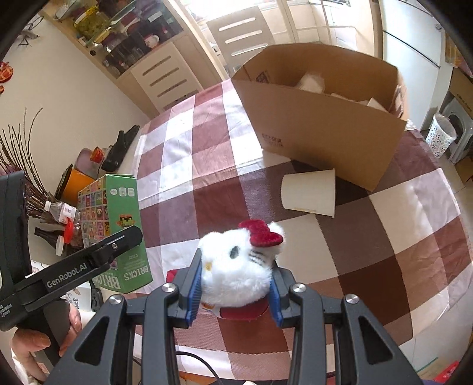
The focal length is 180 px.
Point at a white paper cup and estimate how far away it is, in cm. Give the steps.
Pixel: (304, 191)
Endpoints: (308, 172), (308, 212)
Apparent span = 212 − 172 = 40 px
Actual span ≈ 5.5 cm
Depth = focal length × actual span / apparent span = 180 × 5.5 / 40 = 24.8 cm
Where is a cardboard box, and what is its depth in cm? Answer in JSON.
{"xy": [324, 131], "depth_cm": 19.6}
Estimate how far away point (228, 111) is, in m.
0.44
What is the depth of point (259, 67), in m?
0.24
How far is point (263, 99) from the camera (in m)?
0.21
